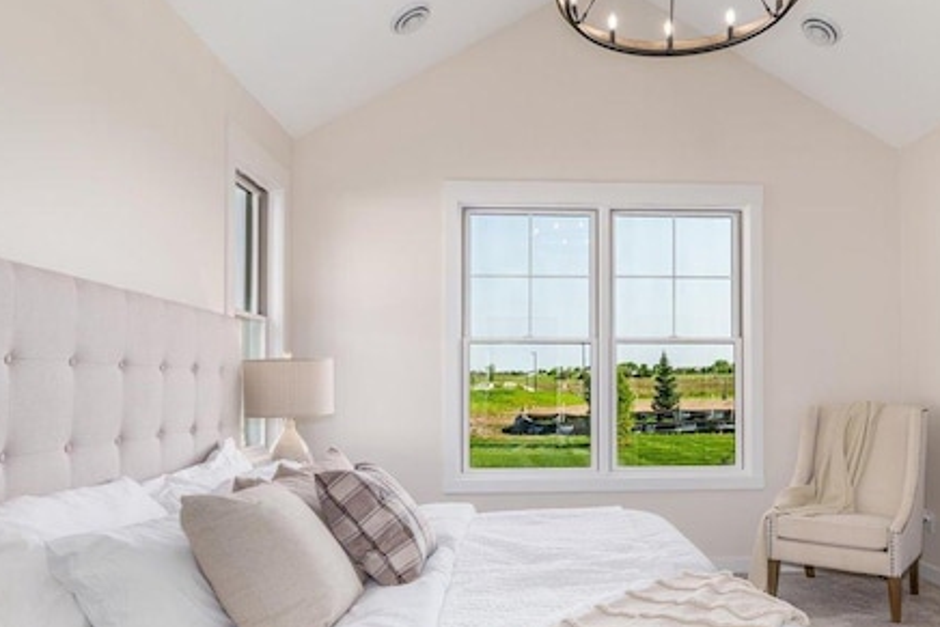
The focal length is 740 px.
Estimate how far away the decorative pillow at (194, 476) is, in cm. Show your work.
Edges: (154, 500), (244, 452)
Real size: about 33.7 cm
Size in the image = sqrt((244 - 154)^2 + (500 - 452)^2) = 102 px
Depth = focal length * real size / size in the image = 740 * 33.7 / 102 = 244.5 cm
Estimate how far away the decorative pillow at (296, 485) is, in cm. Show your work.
Edges: (237, 491), (354, 464)
Real size: about 36.0 cm
Size in the image = sqrt((354 - 237)^2 + (491 - 464)^2) = 120 px
Depth = focal length * real size / size in the image = 740 * 36.0 / 120 = 222.0 cm
